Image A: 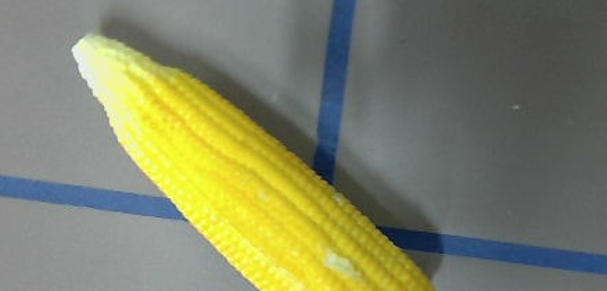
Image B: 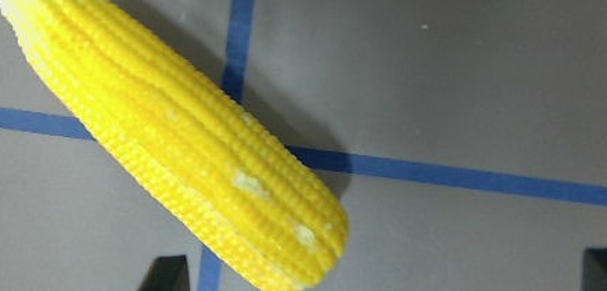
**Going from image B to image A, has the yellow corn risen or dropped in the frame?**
dropped

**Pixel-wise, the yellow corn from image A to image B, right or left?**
left

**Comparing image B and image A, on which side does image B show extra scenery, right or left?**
right

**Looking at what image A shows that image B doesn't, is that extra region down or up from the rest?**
up

